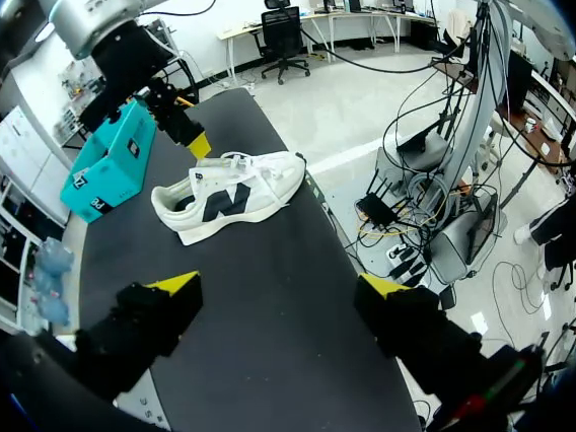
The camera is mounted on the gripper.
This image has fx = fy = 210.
Question: Keeping the teal box seen at x=110, y=168 where it is, which way must the shoe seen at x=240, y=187 be moved to reach it, right or left?
(A) right (B) left
Answer: B

Question: Does the shoe come in wider than 20cm?
(A) Yes (B) No
Answer: B

